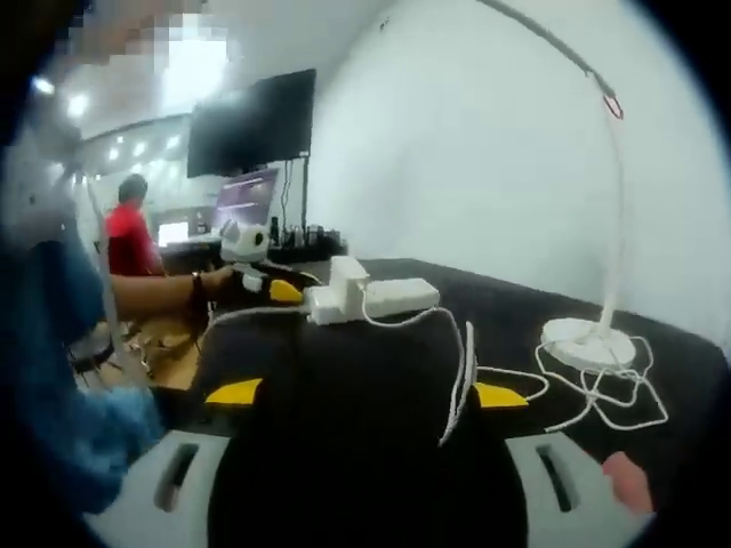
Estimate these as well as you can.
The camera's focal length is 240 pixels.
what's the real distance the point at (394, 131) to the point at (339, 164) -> approx 748 millimetres
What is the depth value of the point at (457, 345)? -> Around 250 millimetres.
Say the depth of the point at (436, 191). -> It's 832 millimetres away.
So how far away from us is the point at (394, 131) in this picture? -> 1020 millimetres from the camera.
